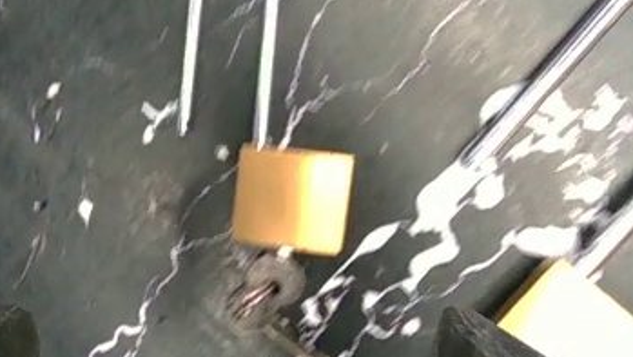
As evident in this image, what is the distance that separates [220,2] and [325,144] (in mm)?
47

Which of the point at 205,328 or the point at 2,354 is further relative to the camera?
the point at 205,328

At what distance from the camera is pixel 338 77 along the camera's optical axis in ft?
0.707

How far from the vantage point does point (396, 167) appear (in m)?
0.218

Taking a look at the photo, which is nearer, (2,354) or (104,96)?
(2,354)

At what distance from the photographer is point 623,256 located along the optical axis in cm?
21.8

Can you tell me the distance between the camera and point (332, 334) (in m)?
0.224

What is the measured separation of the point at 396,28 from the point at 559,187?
6.2 cm

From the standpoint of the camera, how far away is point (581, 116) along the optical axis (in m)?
0.214

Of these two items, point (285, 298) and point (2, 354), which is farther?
point (285, 298)

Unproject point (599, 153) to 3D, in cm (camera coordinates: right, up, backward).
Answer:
(7.5, 0.6, -21.5)

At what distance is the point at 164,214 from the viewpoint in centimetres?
22.2

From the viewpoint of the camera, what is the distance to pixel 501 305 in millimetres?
221

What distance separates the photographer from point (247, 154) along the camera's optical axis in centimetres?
20.9

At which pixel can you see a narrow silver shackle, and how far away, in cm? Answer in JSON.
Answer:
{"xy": [267, 62], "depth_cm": 21.4}

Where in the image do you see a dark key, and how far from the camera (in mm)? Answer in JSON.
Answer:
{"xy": [262, 294], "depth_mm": 223}

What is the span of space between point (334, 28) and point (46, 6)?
8.0 centimetres

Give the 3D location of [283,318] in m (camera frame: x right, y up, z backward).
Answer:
(-0.010, -0.040, -0.224)
